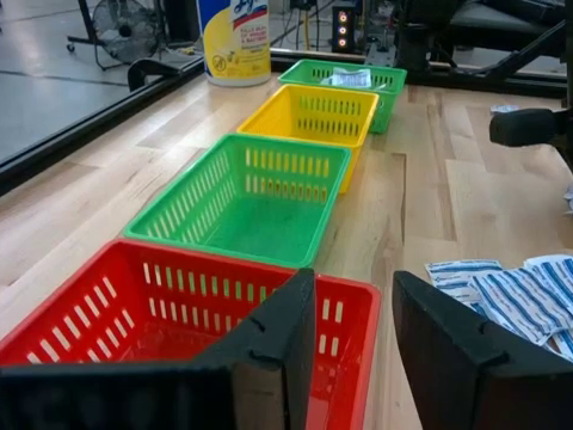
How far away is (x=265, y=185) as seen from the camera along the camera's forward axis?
14.91 inches

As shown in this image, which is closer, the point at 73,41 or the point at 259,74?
the point at 259,74

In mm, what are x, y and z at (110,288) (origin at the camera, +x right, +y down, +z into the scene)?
(-105, 44, 240)

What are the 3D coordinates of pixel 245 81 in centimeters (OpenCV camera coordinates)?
(-6.8, -22.5, 66.4)

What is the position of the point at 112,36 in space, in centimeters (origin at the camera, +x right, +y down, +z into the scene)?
(-132.4, -137.1, 309.7)

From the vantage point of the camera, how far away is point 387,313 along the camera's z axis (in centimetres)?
27.0

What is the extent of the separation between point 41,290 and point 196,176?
14.1 cm

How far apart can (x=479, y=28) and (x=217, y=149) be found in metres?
0.602

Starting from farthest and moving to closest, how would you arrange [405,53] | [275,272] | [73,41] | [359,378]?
1. [73,41]
2. [405,53]
3. [275,272]
4. [359,378]

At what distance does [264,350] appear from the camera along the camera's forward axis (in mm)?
63

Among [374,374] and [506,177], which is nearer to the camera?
[374,374]

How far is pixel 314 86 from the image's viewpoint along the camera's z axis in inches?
17.80

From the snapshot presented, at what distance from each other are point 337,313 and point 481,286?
0.402 feet

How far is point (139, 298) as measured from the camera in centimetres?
25.9

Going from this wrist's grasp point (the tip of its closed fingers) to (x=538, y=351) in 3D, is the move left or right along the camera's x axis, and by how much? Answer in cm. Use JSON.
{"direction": "right", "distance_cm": 2.1}

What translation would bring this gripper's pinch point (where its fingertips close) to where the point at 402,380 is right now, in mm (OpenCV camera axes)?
(51, 81, 121)

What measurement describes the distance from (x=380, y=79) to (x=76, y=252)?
435mm

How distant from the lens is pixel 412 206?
14.82 inches

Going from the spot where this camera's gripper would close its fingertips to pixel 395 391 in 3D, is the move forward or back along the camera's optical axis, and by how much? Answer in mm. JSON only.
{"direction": "forward", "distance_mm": 116}

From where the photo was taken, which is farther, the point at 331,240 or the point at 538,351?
the point at 331,240

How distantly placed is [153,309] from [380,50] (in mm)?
633

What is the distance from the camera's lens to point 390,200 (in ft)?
1.263

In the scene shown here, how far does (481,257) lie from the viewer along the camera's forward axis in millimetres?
313

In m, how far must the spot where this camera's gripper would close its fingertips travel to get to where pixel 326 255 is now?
0.217

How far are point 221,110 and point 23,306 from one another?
37.9 centimetres

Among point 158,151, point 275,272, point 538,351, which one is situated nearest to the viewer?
point 538,351

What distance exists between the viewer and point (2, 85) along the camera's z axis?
2.722 m
